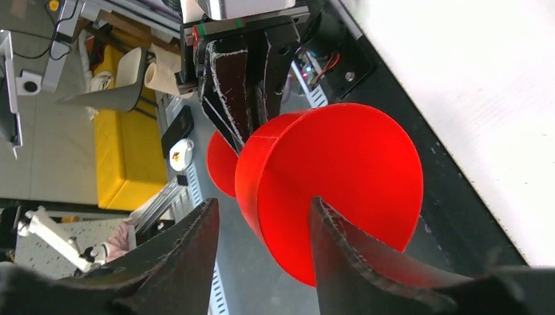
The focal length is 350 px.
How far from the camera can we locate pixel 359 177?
0.564ft

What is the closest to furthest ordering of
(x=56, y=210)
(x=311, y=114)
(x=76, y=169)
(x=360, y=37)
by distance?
1. (x=311, y=114)
2. (x=360, y=37)
3. (x=56, y=210)
4. (x=76, y=169)

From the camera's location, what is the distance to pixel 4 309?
0.030 m

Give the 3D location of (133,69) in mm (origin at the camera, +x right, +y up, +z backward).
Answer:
(-980, 596, -2315)

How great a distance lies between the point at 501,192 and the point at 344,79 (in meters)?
0.258

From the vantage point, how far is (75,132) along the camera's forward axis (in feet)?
9.190

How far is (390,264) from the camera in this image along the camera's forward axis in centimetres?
7.7

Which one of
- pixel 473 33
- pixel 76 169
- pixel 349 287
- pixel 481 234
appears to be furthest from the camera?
pixel 76 169

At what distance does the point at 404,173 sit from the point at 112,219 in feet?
9.251

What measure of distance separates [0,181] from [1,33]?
2238mm

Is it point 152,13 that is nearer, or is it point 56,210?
point 152,13

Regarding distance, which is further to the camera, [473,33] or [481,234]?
[473,33]

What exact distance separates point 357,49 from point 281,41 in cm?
33.7

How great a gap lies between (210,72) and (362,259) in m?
0.176

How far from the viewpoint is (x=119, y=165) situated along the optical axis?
239.1 cm

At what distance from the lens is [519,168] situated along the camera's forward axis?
0.347 m

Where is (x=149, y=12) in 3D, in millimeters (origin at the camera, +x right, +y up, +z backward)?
(-269, 305, -716)

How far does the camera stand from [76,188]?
255.4 centimetres

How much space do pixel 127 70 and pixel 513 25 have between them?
249.1 cm

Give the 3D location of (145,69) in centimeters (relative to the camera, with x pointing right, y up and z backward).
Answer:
(-88.7, 59.4, -228.9)

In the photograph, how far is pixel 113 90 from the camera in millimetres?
2173

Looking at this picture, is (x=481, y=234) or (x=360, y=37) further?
(x=360, y=37)

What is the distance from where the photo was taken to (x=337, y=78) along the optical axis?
0.529 meters
